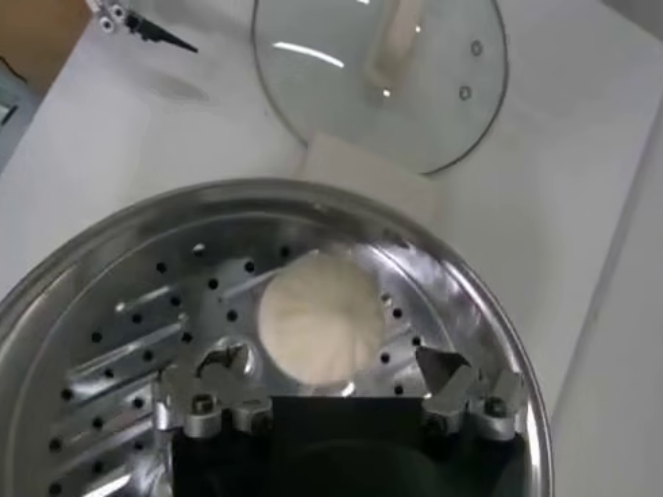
please estimate depth for the baozi at (x=320, y=322)
Reply in plain English. -> The image puts the baozi at (x=320, y=322) at a depth of 24.4 cm.
Report the depth value at the tray at (x=134, y=351). Reply in plain English. -> From the viewpoint of this photo, the tray at (x=134, y=351) is 25.9 cm away.
Estimate the distance from the camera to the spot at pixel (x=128, y=477). Reply in plain English. -> From the look of it, the spot at pixel (x=128, y=477) is 25.2 cm from the camera.
Tell me how far it is between the spot at pixel (x=112, y=449) and the tray at (x=134, y=351). Reply in plain English. -> The distance of the spot at pixel (x=112, y=449) from the tray at (x=134, y=351) is about 5.7 cm.
Which is farther away in this picture, the spot at pixel (x=158, y=79) or the spot at pixel (x=542, y=237)? Reply in plain English. -> Between the spot at pixel (x=542, y=237) and the spot at pixel (x=158, y=79), the one that lies farther from the camera is the spot at pixel (x=542, y=237).
